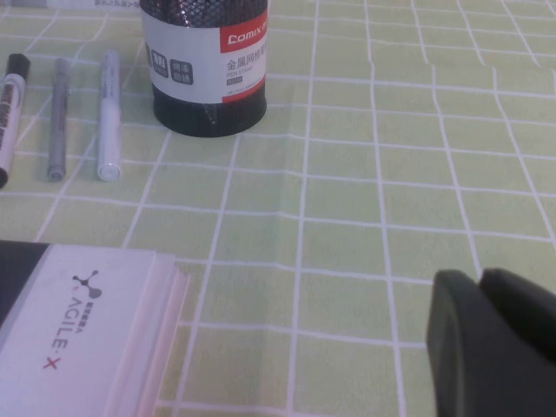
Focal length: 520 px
Is there a pen holder in view? (Y/N)
Y

Distance of the spot at 93,334 from the lens, in metres? No need to be exact.
0.23 metres

How far is the spot at 93,222 from where the picture was taken, in metres? No need to be exact.
0.30 metres

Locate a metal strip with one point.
The camera can't see the metal strip from here.

